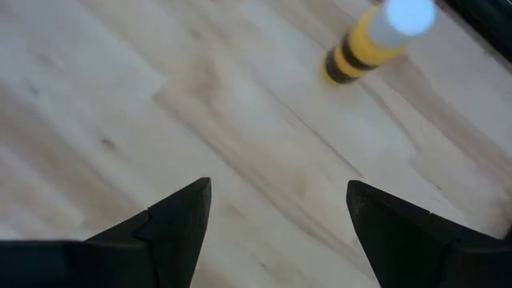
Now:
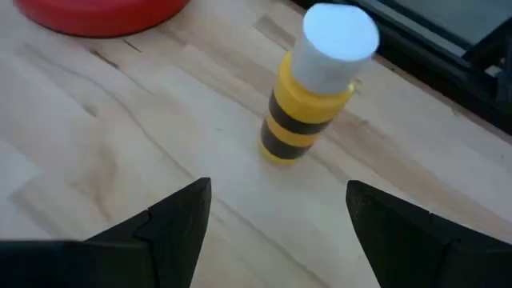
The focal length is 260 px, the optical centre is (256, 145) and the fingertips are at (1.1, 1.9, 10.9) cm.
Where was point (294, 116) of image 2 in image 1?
[358, 57]
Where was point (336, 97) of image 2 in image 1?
[392, 50]
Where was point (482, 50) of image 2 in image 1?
out of view
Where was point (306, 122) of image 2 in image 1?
[365, 62]
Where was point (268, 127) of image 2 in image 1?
[333, 59]
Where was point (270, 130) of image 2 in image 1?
[335, 61]
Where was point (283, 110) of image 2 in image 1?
[351, 51]
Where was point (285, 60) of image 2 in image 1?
[366, 14]
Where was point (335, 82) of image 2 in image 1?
[396, 44]
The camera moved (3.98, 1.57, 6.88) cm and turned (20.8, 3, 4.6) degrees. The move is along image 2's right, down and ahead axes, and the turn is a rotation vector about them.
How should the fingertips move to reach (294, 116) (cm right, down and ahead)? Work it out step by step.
Match in image 1: (358, 57)
Lens distortion: small
Without the rotation = (358, 57) rotated by (-20.8, -3, -4.6) degrees = (334, 148)
Shift in x = 334 - 294 = 40 px
Pixels from centre = 334 - 256 = 78 px
Depth = (focal length * move right - pixels from centre * move ahead) / shift = (260 * 3.98 - 78 * 6.88) / 40 = (1034.8 - 536.64) / 40 = 498.16 / 40 = 12.5 cm
Right of the camera = (x - centre x) * depth / focal length = (294 - 256) * 12.5 / 260 = 1.8 cm
Down from the camera = (y - centre y) * depth / focal length = (116 - 145) * 12.5 / 260 = -1.4 cm
Offset = (right, down, depth) - fingertips = (1.8, -1.4, 12.5) - (1.1, 1.9, 10.9) = (0.7, -3.3, 1.6) cm
Between the fingers? no
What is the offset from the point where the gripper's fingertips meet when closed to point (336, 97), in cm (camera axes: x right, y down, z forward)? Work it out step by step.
Match in image 1: (392, 50)
Lens distortion: small
Without the rotation = (392, 50) rotated by (-20.8, -3, -4.6) degrees = (363, 140)
Shift in y = 140 - 97 = 43 px
Pixels from centre = 140 - 145 = -5 px
Depth = (focal length * move down - pixels from centre * move ahead) / shift = (260 * 1.57 - (-5) * 6.88) / 43 = (408.2 - (-34.4)) / 43 = 442.6 / 43 = 10.3 cm
Right of the camera = (x - centre x) * depth / focal length = (336 - 256) * 10.3 / 260 = 3.2 cm
Down from the camera = (y - centre y) * depth / focal length = (97 - 145) * 10.3 / 260 = -1.9 cm
Offset = (right, down, depth) - fingertips = (3.2, -1.9, 10.3) - (1.1, 1.9, 10.9) = (2.1, -3.8, -0.6) cm
Between the fingers? no
